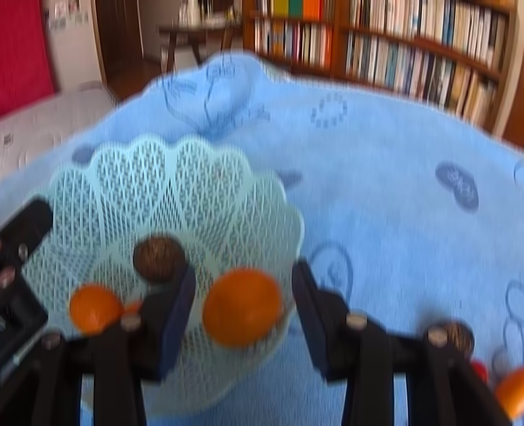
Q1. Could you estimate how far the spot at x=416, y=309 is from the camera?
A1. About 0.179 meters.

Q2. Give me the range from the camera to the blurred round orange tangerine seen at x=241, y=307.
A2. About 0.122 meters.

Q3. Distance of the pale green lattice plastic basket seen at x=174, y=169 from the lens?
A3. About 0.236 meters.

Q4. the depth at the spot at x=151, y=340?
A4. About 0.069 meters.

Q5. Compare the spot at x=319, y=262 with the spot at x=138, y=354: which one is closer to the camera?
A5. The spot at x=138, y=354.

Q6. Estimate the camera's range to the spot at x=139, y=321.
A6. About 0.072 meters.

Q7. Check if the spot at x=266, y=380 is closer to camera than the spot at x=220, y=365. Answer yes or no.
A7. No.

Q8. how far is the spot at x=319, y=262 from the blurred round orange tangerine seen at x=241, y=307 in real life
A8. About 0.102 meters.

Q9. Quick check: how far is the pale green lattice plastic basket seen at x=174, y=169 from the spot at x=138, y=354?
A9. About 0.194 meters.

